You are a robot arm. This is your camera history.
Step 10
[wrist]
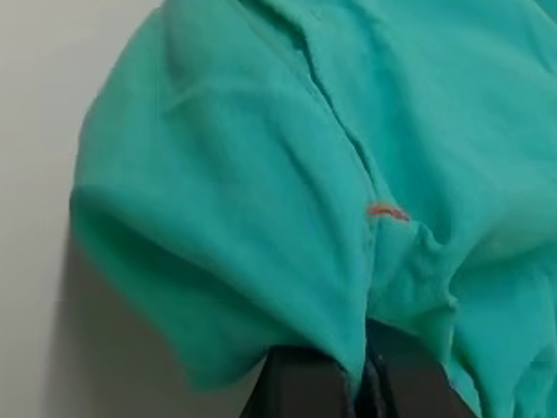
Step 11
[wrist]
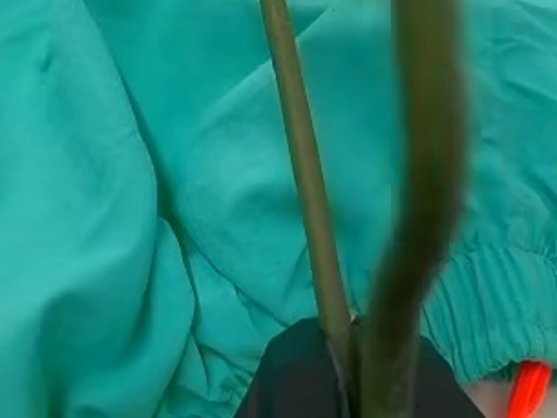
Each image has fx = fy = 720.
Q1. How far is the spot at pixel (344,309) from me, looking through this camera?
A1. about 8.7 centimetres

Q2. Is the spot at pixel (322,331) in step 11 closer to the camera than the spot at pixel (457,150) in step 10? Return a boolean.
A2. true

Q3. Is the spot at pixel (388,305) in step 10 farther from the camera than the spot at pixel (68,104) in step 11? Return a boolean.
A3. false

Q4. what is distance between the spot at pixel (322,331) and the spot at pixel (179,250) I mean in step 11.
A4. about 5.2 centimetres

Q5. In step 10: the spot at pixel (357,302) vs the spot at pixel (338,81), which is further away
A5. the spot at pixel (338,81)

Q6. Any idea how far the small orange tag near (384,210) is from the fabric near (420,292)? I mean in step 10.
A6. about 1.3 centimetres

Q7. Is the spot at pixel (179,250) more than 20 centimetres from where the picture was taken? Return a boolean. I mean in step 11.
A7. false

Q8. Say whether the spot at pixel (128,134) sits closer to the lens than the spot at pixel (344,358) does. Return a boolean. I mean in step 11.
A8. false

